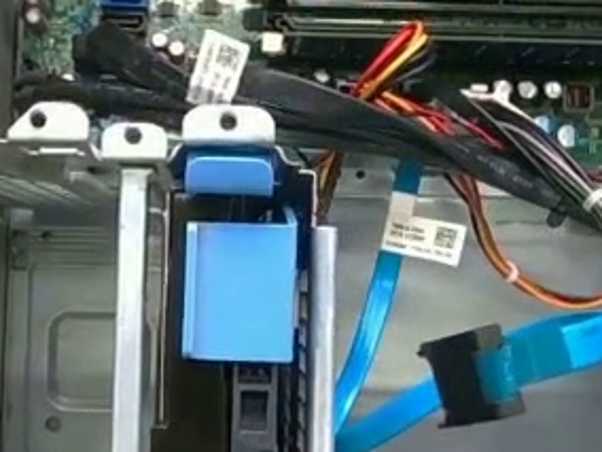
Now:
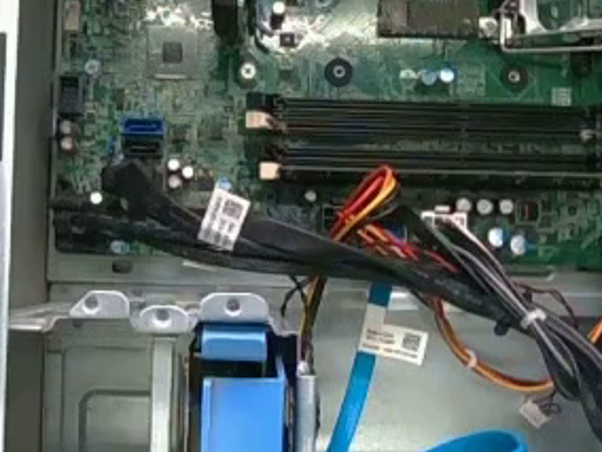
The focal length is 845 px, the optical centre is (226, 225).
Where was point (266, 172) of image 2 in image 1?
[269, 45]
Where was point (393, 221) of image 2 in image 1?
[422, 93]
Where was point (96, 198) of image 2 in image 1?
[67, 78]
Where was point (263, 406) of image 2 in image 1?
[268, 260]
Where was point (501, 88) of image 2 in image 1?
out of view
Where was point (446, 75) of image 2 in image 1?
out of view
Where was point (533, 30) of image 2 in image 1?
out of view
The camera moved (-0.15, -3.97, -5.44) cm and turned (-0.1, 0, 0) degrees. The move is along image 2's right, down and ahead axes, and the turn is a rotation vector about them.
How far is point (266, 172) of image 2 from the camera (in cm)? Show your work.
Match in image 1: (269, 45)
Lens distortion: small
With the camera's turn undone = (269, 45) rotated by (0.1, 0, 0) degrees = (269, 43)
Disparity in y = 43 − 172 = -129 px
Pixels from centre = 43 − 225 = -182 px
Depth = (focal length × move down − pixels from centre × move ahead) / disparity = (845 × (-3.97) − (-182) × (-5.44)) / (-129) = (-3354.65 − 990.08) / (-129) = -4344.73 / (-129) = 33.7 cm
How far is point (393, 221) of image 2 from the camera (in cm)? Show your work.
Match in image 1: (422, 93)
Lens distortion: small
With the camera's turn undone = (422, 93) rotated by (0.1, 0, 0) degrees = (422, 91)
Disparity in y = 91 − 221 = -130 px
Pixels from centre = 91 − 225 = -134 px
Depth = (focal length × move down − pixels from centre × move ahead) / disparity = (845 × (-3.97) − (-134) × (-5.44)) / (-130) = (-3354.65 − 728.96) / (-130) = -4083.61 / (-130) = 31.4 cm
